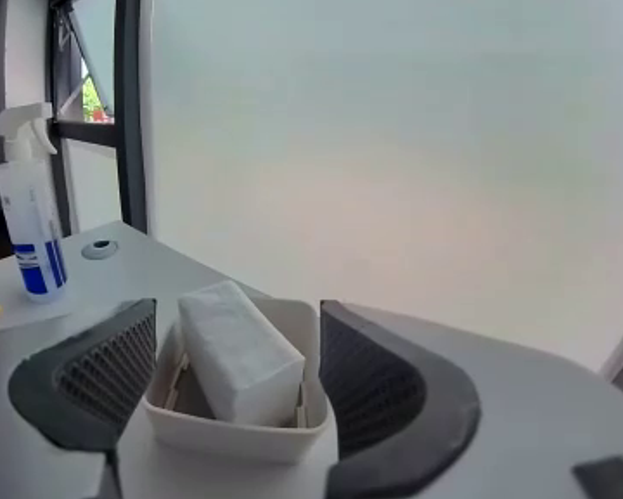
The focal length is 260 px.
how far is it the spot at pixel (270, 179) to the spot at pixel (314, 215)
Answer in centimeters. Approximately 14.7 cm
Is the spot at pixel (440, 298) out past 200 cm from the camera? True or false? False
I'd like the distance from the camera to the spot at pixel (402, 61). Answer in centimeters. Approximately 45.2 cm
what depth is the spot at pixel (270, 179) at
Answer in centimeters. Approximately 66.5 cm
